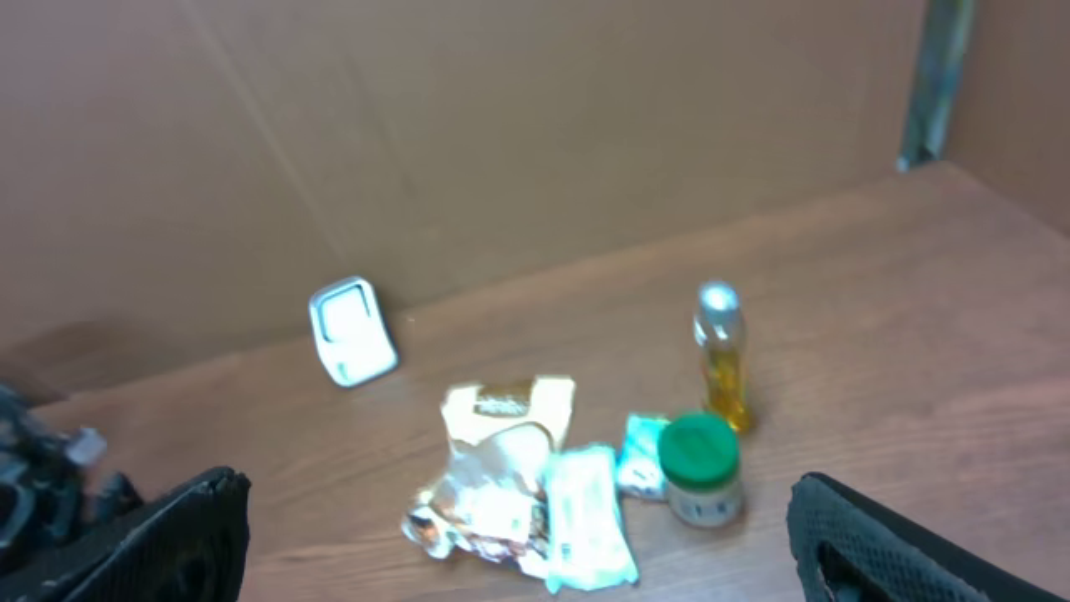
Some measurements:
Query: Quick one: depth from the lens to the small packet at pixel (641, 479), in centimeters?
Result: Roughly 49.9 centimeters from the viewpoint.
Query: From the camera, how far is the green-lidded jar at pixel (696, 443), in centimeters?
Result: Approximately 44.8 centimeters.
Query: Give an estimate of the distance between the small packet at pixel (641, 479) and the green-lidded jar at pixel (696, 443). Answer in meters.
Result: About 0.077 meters.
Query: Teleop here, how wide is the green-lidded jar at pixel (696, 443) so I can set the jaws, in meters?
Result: roughly 0.060 meters
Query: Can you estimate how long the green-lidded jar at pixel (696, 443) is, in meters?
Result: It comes to about 0.096 meters.
